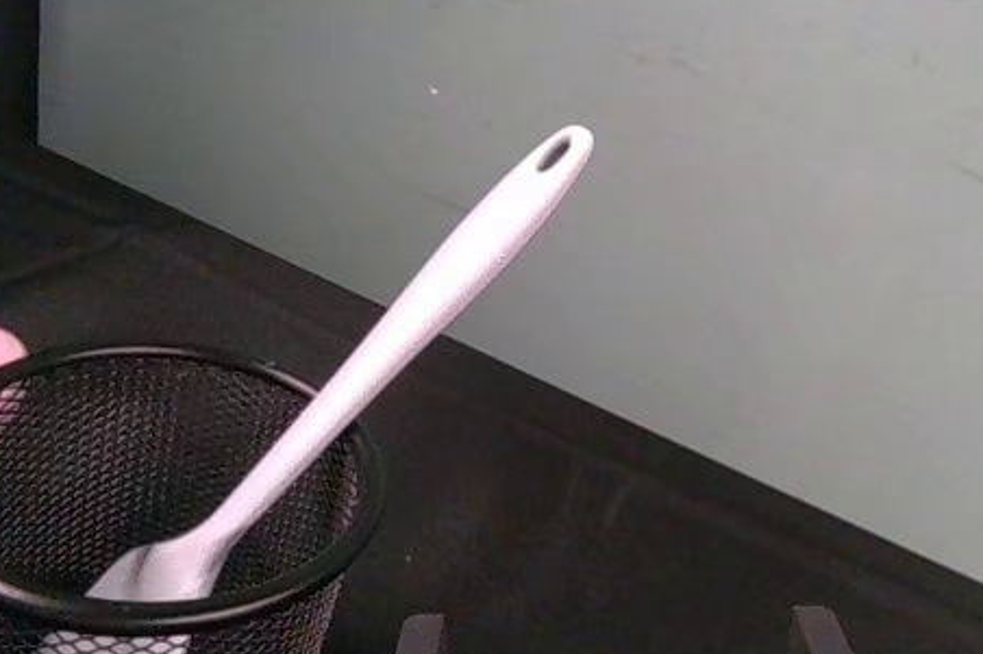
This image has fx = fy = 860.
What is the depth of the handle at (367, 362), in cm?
21.2
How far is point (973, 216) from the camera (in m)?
0.647
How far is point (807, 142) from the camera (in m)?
0.663
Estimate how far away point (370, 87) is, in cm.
75.5
